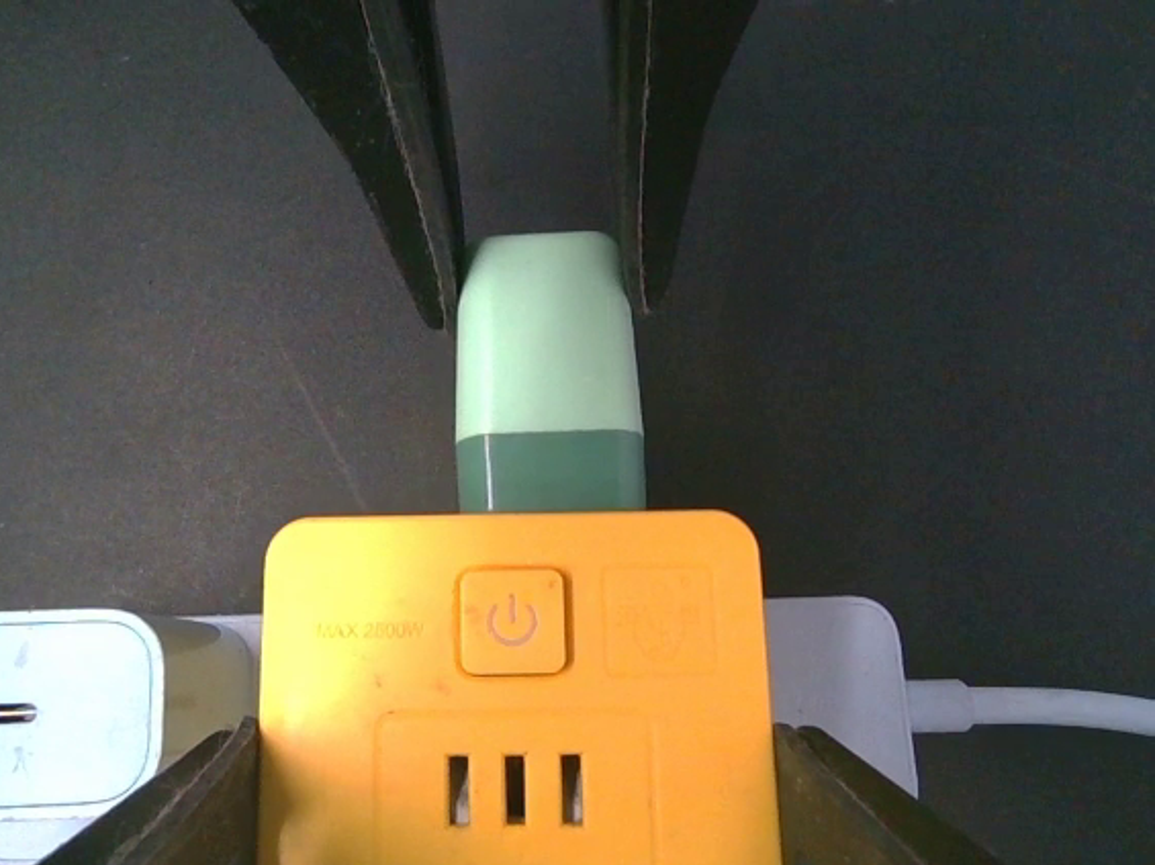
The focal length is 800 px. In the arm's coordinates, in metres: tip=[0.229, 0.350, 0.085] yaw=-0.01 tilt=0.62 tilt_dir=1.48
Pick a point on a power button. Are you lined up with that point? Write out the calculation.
Power button: at (512, 608)
Spot straight below the gripper: (515, 771)
Error right in the picture ≈ 0.000 m
Error up in the picture ≈ 0.020 m
Picture right, in the arm's axes = (cos(yaw), sin(yaw)) = (cos(-0.01), sin(-0.01)) = (1.000, -0.010)
Picture up, in the arm's axes = (-sin(yaw), cos(yaw)) = (0.010, 1.000)
Move = error right * picture right + error up * picture up = 0.000 * (1.000, -0.010) + 0.020 * (0.010, 1.000) = (0.000, 0.020) m
Target = tip + move = (0.229, 0.350) + (0.000, 0.020) = (0.229, 0.370) m
Length of the move = sqrt(0.000^2 + 0.020^2) = 0.02000 m
Lined up (within 0.02 m)? 0.02000 >= 0.02, so no
